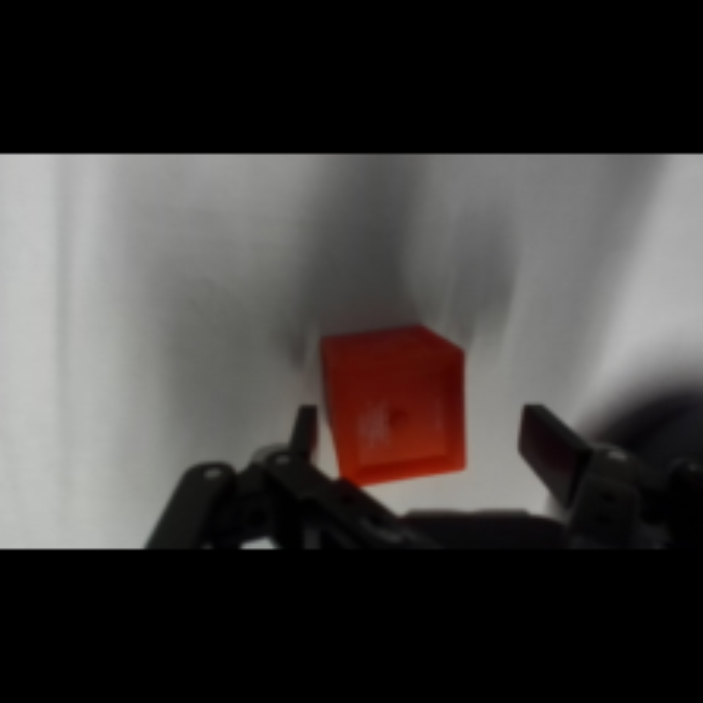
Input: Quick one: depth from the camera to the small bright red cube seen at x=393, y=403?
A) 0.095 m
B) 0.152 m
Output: B
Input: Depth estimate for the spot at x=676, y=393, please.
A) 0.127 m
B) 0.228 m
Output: B
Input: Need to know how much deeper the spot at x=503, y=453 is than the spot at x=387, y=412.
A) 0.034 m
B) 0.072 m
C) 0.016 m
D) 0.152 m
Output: B
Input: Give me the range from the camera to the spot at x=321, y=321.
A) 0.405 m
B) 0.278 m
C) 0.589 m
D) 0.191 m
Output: D
